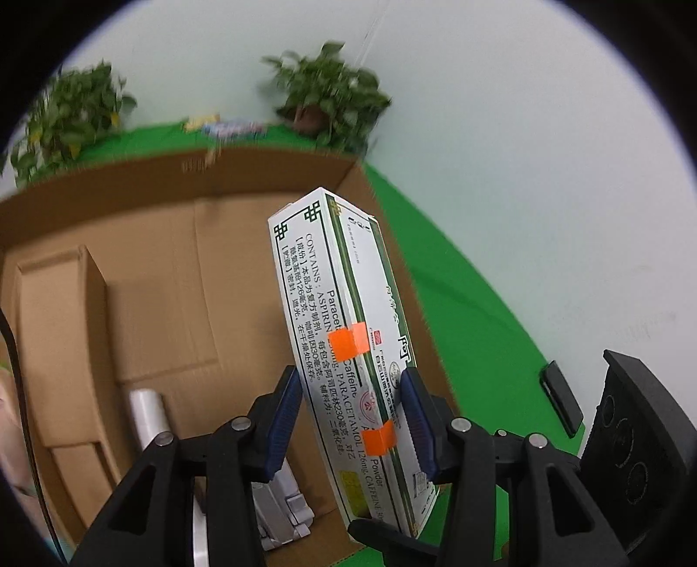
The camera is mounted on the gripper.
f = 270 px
Tell me if the spot at x=425, y=455 is farther away than the spot at x=440, y=300. True or false?
false
Is the spot at x=333, y=245 out past 70 mm from the camera? True or false?
true
Distance of the spot at x=146, y=262 from the lens?
Its depth is about 190 mm.
What is the Euclidean distance between the spot at x=459, y=291 and the spot at x=333, y=245?
470 mm
how far the spot at x=146, y=262 from the spot at x=425, y=455
My estimate is 257 mm.
What's the z-distance of the spot at x=459, y=291 from the camera?
Looks like 523 mm.
Say the depth of the spot at x=468, y=298.
That's 521 mm.
